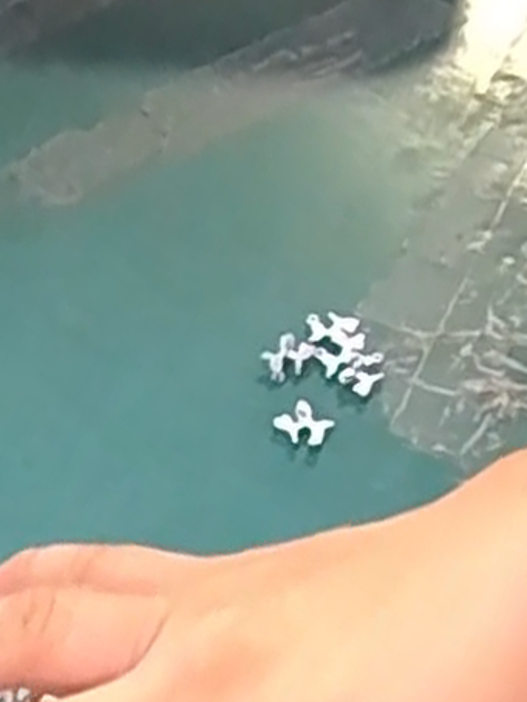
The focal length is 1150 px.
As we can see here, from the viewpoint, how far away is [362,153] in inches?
16.35

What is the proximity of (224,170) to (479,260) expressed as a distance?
97 mm

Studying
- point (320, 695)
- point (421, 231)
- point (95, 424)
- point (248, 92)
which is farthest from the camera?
point (248, 92)

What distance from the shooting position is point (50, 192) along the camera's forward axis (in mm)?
407

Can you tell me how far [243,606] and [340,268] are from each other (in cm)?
17.1

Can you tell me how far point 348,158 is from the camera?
414 mm

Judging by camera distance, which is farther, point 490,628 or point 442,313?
point 442,313

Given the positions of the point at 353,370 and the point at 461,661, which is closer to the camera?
the point at 461,661

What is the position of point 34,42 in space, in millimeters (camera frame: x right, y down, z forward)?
(-92, -125, 461)

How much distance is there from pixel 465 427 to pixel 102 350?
11.4cm

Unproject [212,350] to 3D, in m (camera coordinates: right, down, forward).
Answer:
(-0.016, 0.000, 0.360)

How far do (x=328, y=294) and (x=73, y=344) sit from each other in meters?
0.083

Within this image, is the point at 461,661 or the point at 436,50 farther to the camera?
the point at 436,50

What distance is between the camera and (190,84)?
44.6 centimetres

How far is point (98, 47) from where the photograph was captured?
1.506 feet

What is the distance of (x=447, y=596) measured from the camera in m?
0.221

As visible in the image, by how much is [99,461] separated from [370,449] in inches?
3.10

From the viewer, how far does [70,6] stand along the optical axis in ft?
1.570

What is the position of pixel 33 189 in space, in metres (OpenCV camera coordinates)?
(-0.082, -0.058, 0.409)

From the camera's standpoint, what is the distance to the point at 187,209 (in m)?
0.397

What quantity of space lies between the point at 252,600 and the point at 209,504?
0.099 m

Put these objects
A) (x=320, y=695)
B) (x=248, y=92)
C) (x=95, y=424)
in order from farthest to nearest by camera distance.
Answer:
(x=248, y=92)
(x=95, y=424)
(x=320, y=695)

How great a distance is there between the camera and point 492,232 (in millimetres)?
389
